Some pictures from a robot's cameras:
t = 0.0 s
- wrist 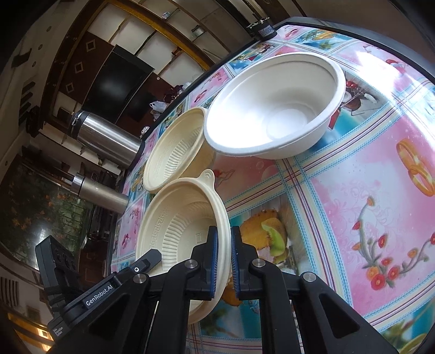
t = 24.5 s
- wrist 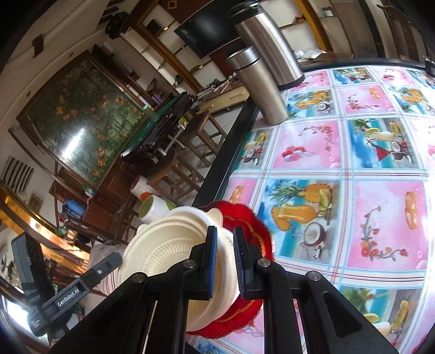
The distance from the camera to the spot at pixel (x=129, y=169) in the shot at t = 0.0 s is 56.1 centimeters.
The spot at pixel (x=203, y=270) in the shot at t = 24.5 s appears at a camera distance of 7.6 centimeters.
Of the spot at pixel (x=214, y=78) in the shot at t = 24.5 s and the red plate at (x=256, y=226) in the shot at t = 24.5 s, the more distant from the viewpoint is the spot at pixel (x=214, y=78) in the shot at t = 24.5 s.
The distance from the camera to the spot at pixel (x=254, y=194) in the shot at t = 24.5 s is 28.5 centimeters.
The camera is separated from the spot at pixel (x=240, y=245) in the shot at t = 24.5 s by 9.3 centimeters.
